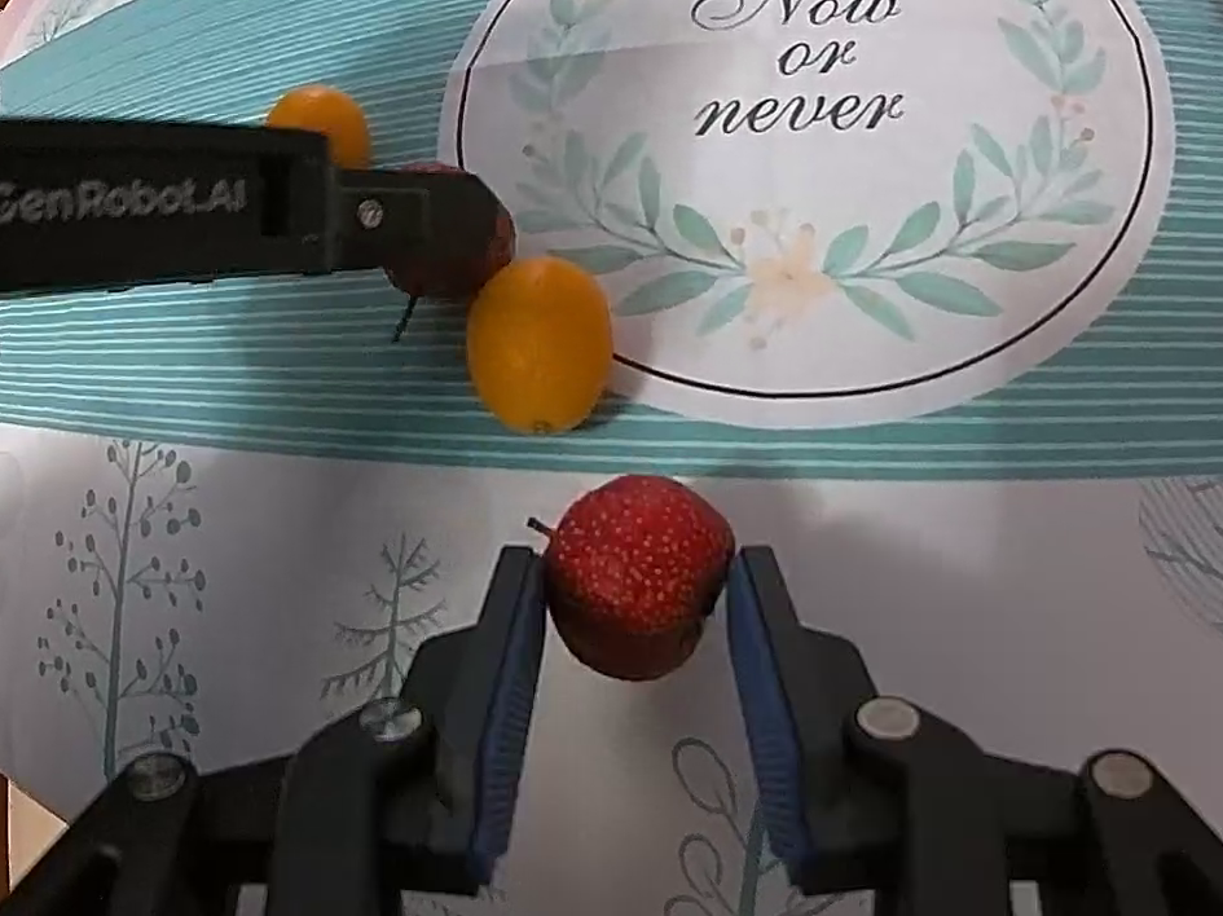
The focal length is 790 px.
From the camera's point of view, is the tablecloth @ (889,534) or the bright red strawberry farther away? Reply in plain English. The farther one is the tablecloth.
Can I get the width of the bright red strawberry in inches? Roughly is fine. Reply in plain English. Approximately 1 inch.
